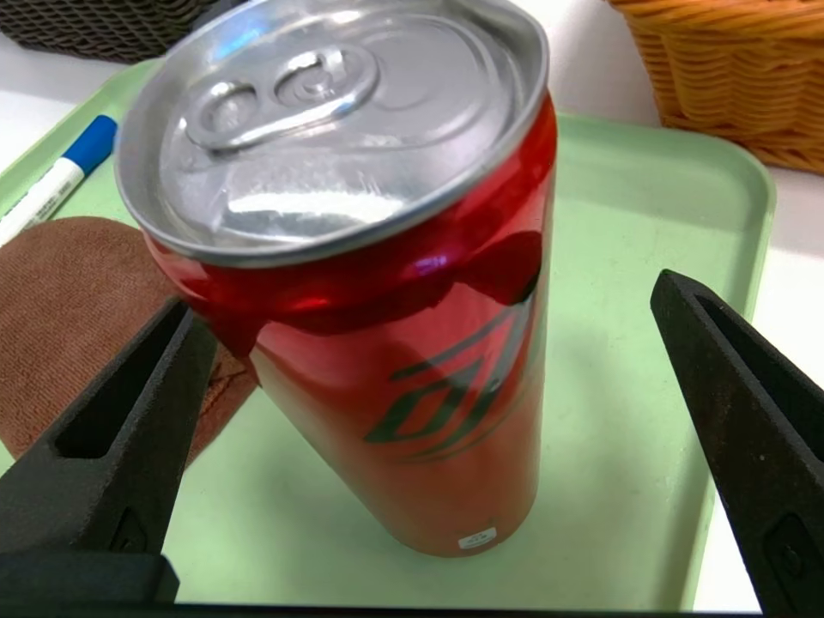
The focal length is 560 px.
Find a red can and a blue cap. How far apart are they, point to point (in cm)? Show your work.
Red can: pixel (337, 142), depth ≈ 6.2 cm
Blue cap: pixel (89, 151), depth ≈ 31.9 cm
Difference in the image plane ≈ 18.3 cm
Depth difference = 31.9 - 6.2 = 25.7 cm
Total distance = √(difference in the image plane² + depth difference²) = √(18.3² + 25.7²) = 31.5 cm
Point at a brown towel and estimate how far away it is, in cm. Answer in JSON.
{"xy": [44, 312], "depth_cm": 19.4}
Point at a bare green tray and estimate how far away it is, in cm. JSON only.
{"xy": [665, 194], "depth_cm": 24.2}
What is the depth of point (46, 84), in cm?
40.7
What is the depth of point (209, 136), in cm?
6.6
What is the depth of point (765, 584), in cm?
7.8
